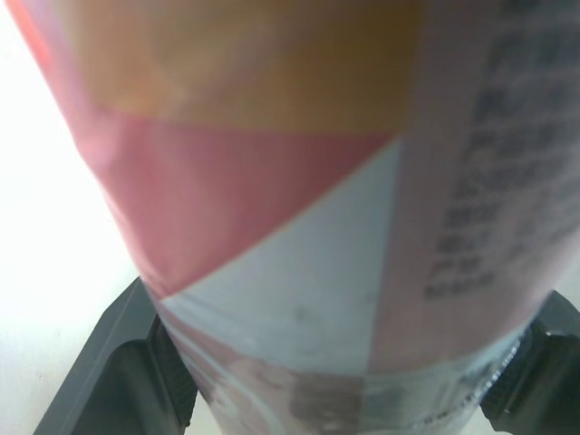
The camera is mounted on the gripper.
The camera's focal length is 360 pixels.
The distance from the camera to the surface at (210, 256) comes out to 5.2 cm.
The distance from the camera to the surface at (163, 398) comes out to 6.5 cm.
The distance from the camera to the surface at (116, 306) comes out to 6.5 cm.
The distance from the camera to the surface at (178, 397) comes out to 6.7 cm.
